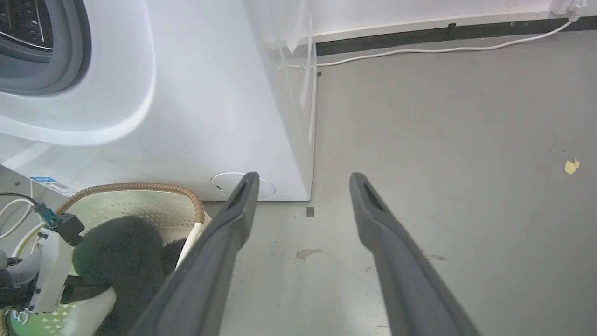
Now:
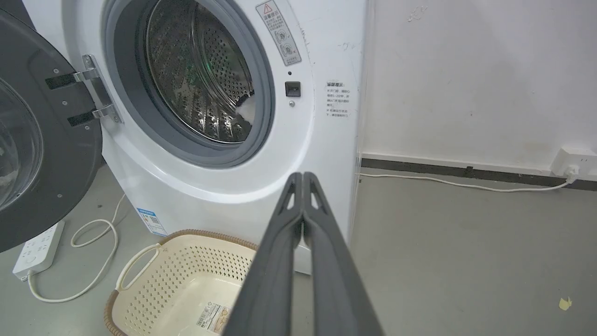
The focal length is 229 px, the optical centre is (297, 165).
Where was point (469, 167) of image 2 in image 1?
[451, 24]
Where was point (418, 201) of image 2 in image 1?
[392, 82]
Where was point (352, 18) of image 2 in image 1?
out of view
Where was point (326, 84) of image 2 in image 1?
out of view
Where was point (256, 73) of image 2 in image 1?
out of view
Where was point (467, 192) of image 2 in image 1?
[450, 59]
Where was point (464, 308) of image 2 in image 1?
[455, 196]
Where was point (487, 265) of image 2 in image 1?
[478, 141]
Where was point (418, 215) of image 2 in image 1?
[393, 100]
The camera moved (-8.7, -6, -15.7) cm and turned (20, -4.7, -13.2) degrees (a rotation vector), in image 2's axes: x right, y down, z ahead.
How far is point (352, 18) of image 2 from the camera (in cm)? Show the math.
Match in image 1: out of view, so can't triangulate
Depth ≈ 25.1 cm
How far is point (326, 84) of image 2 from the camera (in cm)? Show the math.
Match in image 1: out of view, so can't triangulate
Depth ≈ 29.8 cm
